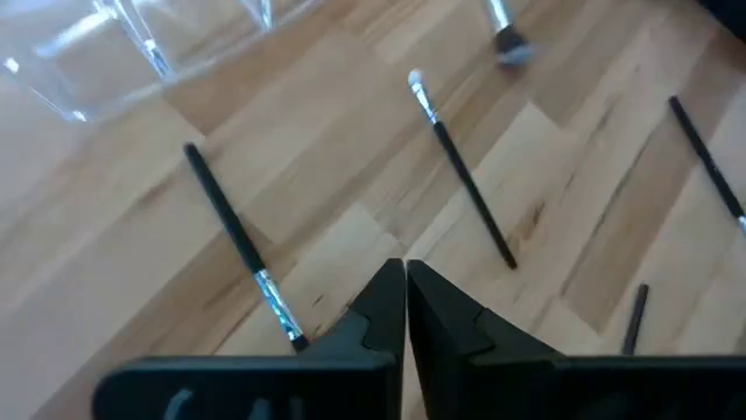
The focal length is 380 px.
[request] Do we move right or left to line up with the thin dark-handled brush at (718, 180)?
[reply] Right!
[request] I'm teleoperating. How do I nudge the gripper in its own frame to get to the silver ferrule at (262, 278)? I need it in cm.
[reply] In the end effector's own frame, reaching the silver ferrule at (262, 278) takes a move of 7.3 centimeters to the left, 4.9 centimeters down and 8.7 centimeters forward.
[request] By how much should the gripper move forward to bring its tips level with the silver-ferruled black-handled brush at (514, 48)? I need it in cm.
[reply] Roughly 20.2 centimeters ahead of the tips.
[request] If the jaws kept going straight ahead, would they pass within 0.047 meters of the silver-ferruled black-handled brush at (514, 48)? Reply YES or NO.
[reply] NO
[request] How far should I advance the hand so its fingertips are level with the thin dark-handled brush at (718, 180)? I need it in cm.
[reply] About 18.6 centimeters, forward only.
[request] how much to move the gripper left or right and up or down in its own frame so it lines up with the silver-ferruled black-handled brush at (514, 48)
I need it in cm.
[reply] It's 9.0 centimeters to the right and 7.5 centimeters up in the gripper's frame.
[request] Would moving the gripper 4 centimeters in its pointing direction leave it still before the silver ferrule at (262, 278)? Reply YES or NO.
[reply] YES
